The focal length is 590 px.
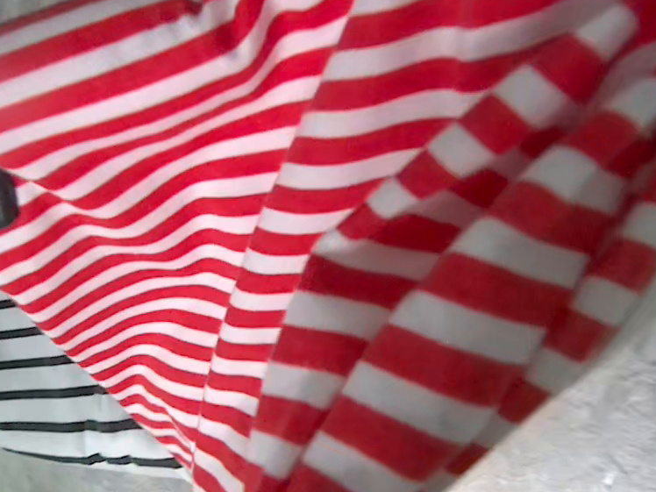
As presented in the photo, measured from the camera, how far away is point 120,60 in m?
0.148

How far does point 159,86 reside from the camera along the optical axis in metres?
0.154

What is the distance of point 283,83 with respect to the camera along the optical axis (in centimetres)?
15.8

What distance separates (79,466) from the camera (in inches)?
13.70

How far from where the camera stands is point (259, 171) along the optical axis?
0.175 metres

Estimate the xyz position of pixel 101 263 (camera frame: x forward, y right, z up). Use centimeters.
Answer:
(18.7, -7.5, -0.6)

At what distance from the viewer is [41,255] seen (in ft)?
0.595

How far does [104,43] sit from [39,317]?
9.6 centimetres

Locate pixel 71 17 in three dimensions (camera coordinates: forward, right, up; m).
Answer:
(0.144, -0.064, 0.052)

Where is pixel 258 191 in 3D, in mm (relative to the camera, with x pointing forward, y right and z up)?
(177, -22, 15)

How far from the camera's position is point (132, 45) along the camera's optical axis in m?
0.147

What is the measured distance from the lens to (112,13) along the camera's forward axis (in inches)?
5.70

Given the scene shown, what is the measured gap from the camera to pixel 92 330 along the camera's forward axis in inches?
7.84

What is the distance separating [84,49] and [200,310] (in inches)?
3.34
